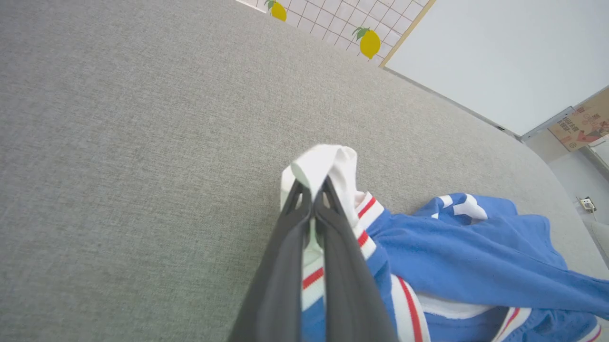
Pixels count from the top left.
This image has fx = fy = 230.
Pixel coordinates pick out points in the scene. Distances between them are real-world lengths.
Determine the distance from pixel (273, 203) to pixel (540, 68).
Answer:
~151.4 centimeters.
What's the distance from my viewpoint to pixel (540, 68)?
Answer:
~103.9 centimeters.
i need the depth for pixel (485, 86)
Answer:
~114.1 centimeters.
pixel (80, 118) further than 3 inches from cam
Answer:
Yes.
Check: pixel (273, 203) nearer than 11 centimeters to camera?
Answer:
No.
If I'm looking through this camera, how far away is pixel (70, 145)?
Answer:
~14.0 centimeters.
